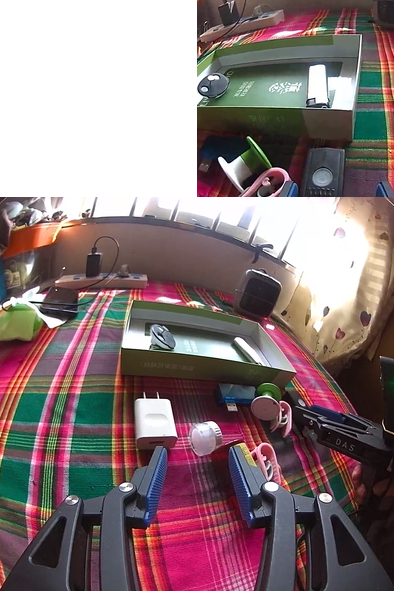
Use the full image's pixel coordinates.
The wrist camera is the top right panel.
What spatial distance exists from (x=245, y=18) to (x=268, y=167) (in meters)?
0.508

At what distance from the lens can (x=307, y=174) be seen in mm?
120

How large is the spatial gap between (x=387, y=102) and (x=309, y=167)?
0.110 m

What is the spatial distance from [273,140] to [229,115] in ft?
0.157

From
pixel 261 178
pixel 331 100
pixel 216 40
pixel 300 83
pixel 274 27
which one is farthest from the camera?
pixel 216 40

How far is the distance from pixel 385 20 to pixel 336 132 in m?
0.288

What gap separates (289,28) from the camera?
437 mm

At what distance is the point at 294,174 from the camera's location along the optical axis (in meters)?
0.144

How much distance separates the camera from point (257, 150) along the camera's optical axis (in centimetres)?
13.3

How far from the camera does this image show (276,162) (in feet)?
0.516

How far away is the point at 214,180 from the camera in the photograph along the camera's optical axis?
157 mm

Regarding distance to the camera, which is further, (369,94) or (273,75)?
(273,75)

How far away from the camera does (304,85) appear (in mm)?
232

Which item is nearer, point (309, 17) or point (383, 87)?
point (383, 87)

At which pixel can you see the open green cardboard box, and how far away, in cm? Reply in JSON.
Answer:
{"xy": [258, 120], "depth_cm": 17.1}

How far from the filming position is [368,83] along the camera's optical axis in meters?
0.217

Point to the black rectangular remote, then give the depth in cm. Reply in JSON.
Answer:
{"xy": [322, 195], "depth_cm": 10.6}

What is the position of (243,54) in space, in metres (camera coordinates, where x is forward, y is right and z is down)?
(0.311, -0.084, -0.072)

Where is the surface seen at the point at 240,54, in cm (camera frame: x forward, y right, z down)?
(31.3, -9.0, -7.3)
